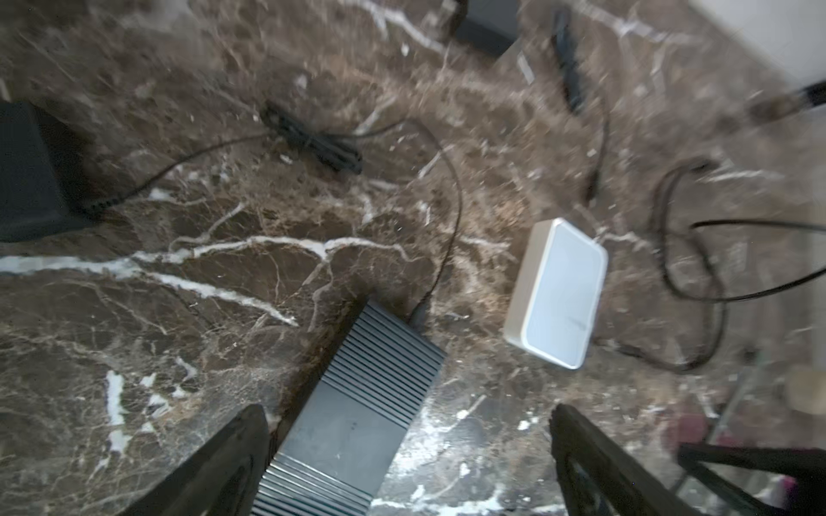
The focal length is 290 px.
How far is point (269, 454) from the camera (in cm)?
16.3
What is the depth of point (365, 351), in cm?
17.5
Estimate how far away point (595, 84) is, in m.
0.301
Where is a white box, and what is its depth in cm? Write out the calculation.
Position in the image: (552, 312)
Opposite edges: (539, 357), (575, 228)
Apparent size = sqrt((575 - 539)**2 + (357 - 228)**2) = 134 px
Actual size ~ 10.7 cm
Distance from the camera = focal length * actual size / apparent size = 290 * 10.7 / 134 = 23.2 cm
